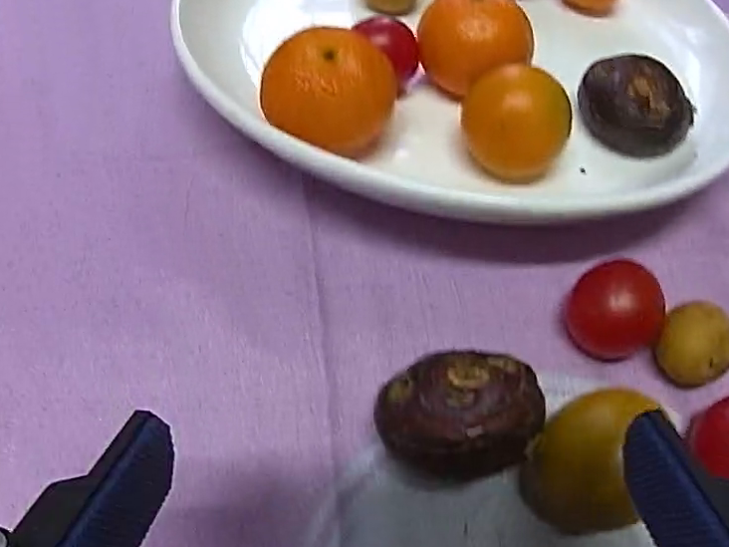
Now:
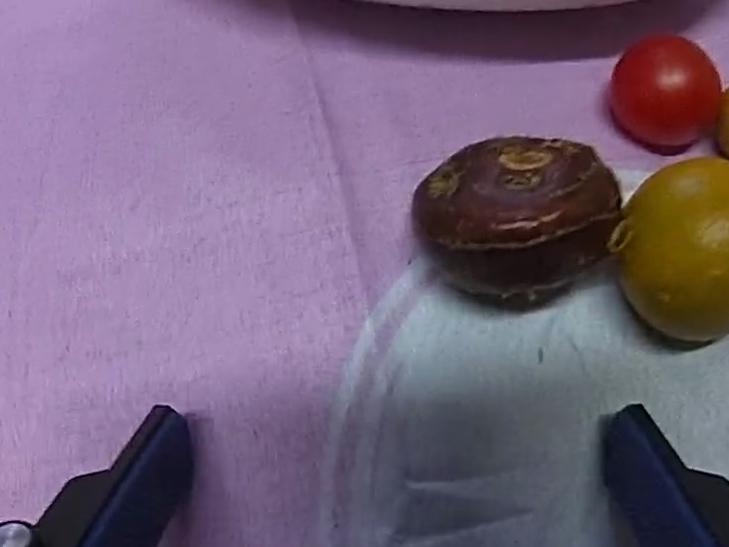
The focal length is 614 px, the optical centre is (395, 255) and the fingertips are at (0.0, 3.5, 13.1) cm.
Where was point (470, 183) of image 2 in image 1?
[419, 394]
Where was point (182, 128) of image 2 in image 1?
[197, 290]
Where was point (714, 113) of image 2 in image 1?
[655, 331]
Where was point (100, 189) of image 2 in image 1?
[123, 333]
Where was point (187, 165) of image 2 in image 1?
[199, 327]
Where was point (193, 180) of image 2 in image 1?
[203, 342]
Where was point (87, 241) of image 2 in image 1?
[109, 378]
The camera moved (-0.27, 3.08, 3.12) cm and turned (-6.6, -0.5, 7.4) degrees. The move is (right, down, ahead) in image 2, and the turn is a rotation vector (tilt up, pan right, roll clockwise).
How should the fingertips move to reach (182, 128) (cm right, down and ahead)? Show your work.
Same point in image 1: (197, 290)
Lens distortion: too large to triangulate
Depth ≈ 15.4 cm
Right of the camera ≈ -5.7 cm
Down from the camera ≈ -3.4 cm
From the fingertips = (right, down, depth) - fingertips = (-5.7, -3.4, 15.4) - (0.0, 3.5, 13.1) = (-5.7, -6.9, 2.3) cm
Would the fingertips close on that exact spot? no
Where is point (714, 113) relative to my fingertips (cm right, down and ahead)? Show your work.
Same point in image 1: (655, 331)
Lens distortion: too large to triangulate
Depth ≈ 14.2 cm
Right of the camera ≈ 8.3 cm
Down from the camera ≈ -3.7 cm
From the fingertips = (right, down, depth) - fingertips = (8.3, -3.7, 14.2) - (0.0, 3.5, 13.1) = (8.3, -7.2, 1.1) cm
Would the fingertips close on that exact spot? no
